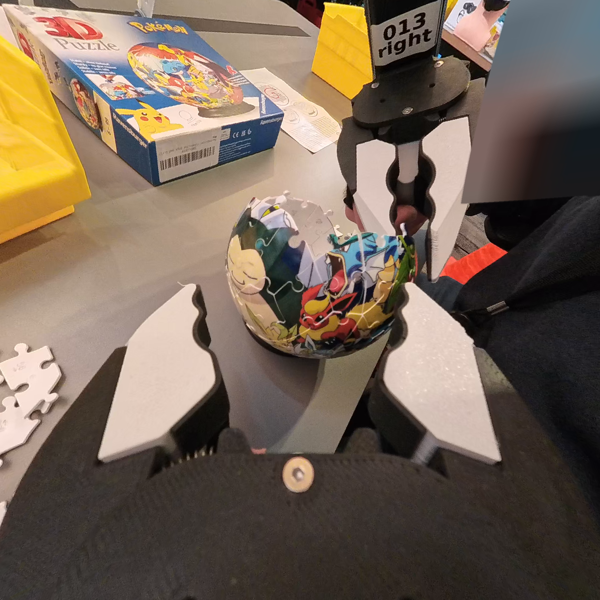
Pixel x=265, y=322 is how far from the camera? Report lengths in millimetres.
Around 141 millimetres
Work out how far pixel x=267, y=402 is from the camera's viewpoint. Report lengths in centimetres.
Around 19.3 centimetres
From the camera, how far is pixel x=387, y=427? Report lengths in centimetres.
Around 7.0 centimetres
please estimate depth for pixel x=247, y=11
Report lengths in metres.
Around 0.617 metres
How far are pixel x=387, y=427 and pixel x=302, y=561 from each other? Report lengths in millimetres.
Around 39 millimetres
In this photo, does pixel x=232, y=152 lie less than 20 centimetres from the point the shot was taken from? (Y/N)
N
